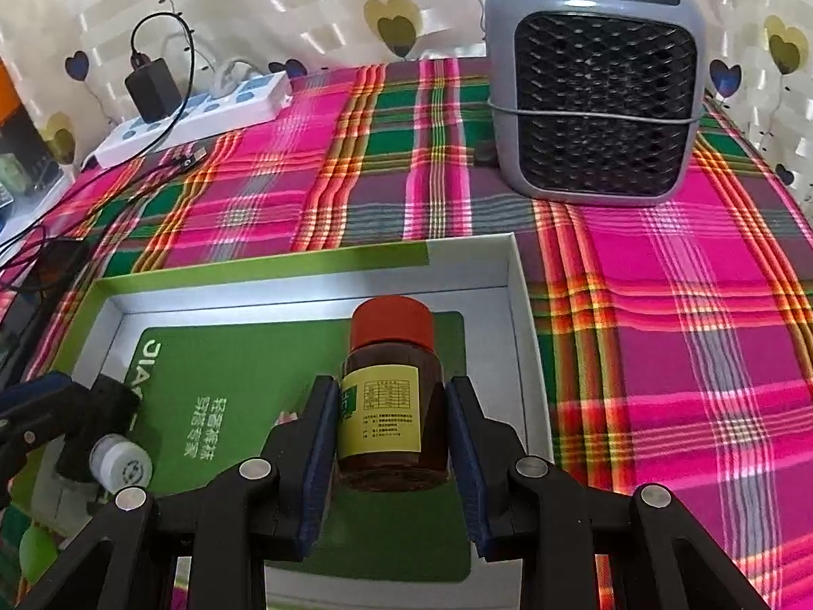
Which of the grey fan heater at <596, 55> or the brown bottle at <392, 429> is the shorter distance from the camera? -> The brown bottle.
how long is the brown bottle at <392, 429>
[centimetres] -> 5.7 cm.
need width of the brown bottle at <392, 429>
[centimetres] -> 2.8 cm.
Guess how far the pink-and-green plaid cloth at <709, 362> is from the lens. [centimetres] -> 14.7 cm.
